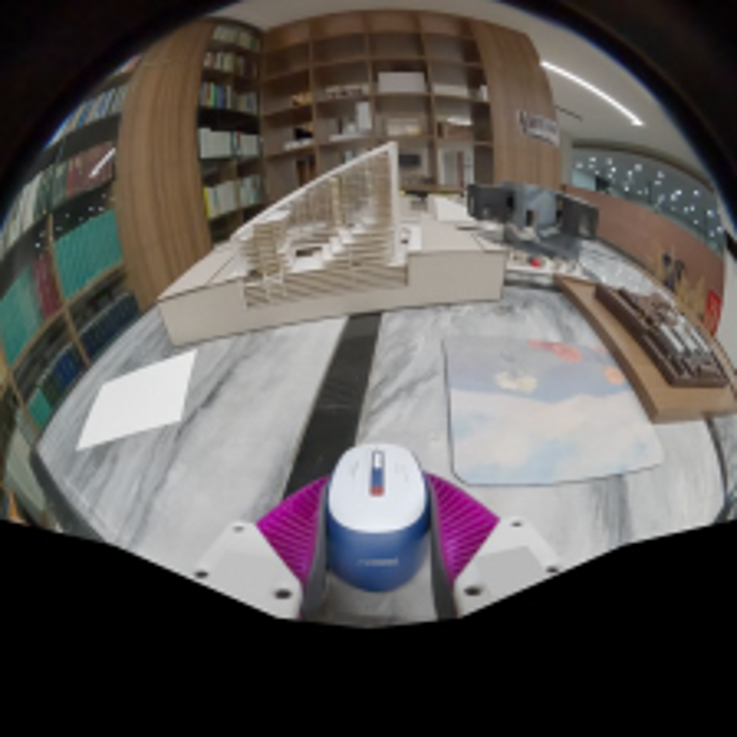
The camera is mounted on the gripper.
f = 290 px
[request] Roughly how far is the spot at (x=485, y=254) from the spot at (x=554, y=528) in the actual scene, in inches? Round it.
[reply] 15 in
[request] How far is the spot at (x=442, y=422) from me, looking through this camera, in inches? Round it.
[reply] 10 in
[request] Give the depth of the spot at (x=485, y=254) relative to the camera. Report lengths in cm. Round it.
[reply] 39 cm
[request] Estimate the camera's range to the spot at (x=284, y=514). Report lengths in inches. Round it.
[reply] 4 in
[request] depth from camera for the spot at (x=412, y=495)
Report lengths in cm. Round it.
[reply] 13 cm
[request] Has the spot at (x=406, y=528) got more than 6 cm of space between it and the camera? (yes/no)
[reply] yes
